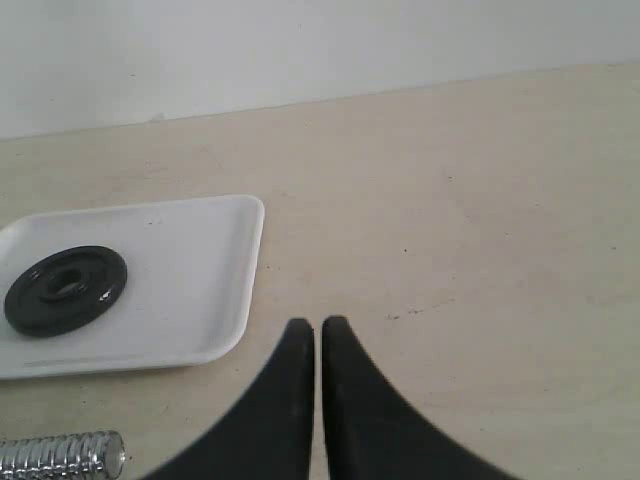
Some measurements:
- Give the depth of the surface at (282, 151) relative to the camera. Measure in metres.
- Somewhere near 0.554 m.
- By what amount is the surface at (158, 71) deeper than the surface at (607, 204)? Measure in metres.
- The surface at (158, 71) sits 0.212 m further back.
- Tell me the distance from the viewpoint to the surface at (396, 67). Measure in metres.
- Depth: 0.622 m.
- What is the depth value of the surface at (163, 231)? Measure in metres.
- Around 0.456 m.
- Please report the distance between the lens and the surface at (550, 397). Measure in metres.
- The depth is 0.280 m.
